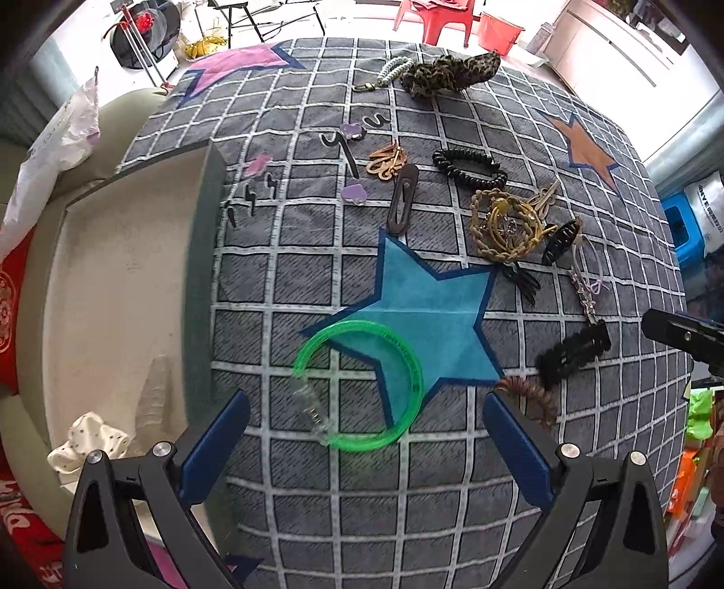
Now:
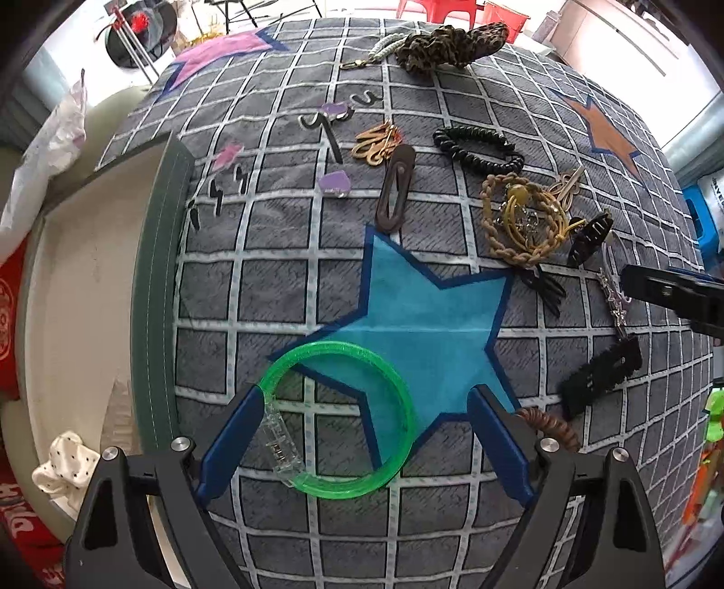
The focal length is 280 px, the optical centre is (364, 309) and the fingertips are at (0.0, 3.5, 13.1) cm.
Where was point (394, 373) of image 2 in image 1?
[404, 345]
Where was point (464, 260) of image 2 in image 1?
[456, 258]
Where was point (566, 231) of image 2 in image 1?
[541, 235]
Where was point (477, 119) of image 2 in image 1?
[469, 141]
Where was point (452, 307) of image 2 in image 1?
[447, 294]
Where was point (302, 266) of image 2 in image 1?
[328, 260]
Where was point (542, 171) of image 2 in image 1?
[522, 185]
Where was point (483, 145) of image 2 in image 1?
[473, 164]
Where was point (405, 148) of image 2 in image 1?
[409, 167]
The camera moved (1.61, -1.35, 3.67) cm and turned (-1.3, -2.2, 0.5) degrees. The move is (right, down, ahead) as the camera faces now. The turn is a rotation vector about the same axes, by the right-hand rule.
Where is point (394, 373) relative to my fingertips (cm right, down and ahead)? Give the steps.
In image 1: (404, 345)
Lens distortion: small
Without the rotation = (404, 345) rotated by (1.3, 2.2, -0.5) degrees = (415, 338)
Disparity in y = 338 - 373 = -35 px
Pixels from centre = 338 - 309 = 29 px
Depth = (focal length * move down - pixels from centre * move ahead) / disparity = (280 * (-1.35) - 29 * 3.67) / (-35) = (-378 - 106.43) / (-35) = -484.43 / (-35) = 13.8 cm
Right of the camera = (x - centre x) * depth / focal length = (394 - 364) * 13.8 / 280 = 1.5 cm
Down from the camera = (y - centre y) * depth / focal length = (373 - 309) * 13.8 / 280 = 3.2 cm
From the fingertips = (right, down, depth) - fingertips = (1.5, 3.2, 13.8) - (0.0, 3.5, 13.1) = (1.5, -0.3, 0.7) cm
Would closing now pinch that exact spot? maybe
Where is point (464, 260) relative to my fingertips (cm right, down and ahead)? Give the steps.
In image 1: (456, 258)
Lens distortion: too large to triangulate
Estimated depth ≈ 14.6 cm
Right of the camera ≈ 5.5 cm
Down from the camera ≈ -2.7 cm
From the fingertips = (right, down, depth) - fingertips = (5.5, -2.7, 14.6) - (0.0, 3.5, 13.1) = (5.5, -6.2, 1.5) cm
Would closing now pinch that exact spot? no
